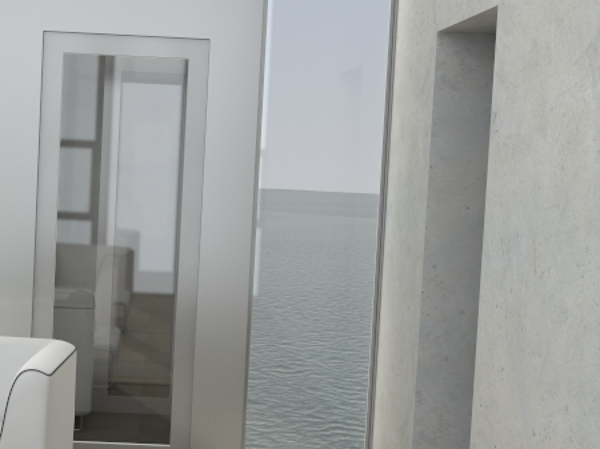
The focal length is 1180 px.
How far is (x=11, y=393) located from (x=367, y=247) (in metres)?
2.15

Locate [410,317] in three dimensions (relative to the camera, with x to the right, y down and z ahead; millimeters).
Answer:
(477, 408, 5236)

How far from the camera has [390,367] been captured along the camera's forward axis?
221 inches

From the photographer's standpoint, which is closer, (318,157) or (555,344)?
(555,344)

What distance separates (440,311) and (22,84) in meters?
2.25

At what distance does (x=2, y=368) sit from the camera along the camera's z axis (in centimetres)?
494

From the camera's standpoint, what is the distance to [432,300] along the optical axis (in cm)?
505

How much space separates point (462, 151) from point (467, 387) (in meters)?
1.00

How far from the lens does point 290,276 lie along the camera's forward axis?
5912 millimetres

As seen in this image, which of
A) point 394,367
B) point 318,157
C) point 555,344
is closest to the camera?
point 555,344

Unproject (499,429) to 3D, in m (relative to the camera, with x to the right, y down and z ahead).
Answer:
(0.63, 0.65, 3.83)

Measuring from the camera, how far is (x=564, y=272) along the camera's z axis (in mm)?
3302

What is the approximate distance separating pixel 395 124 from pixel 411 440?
156 centimetres

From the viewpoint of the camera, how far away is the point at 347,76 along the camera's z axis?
588cm

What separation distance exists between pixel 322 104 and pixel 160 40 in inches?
33.7

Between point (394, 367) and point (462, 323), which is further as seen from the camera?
point (394, 367)

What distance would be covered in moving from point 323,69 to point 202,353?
1.52 metres

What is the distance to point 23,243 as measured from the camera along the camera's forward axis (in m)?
5.64

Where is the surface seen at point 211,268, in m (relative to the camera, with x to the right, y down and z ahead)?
(-0.43, 0.21, 5.75)

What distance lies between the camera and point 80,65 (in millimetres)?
5651

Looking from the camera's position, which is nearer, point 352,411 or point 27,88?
point 27,88

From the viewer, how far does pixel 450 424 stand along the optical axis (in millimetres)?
5087

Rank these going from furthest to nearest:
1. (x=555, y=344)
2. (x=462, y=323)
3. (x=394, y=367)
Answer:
(x=394, y=367), (x=462, y=323), (x=555, y=344)
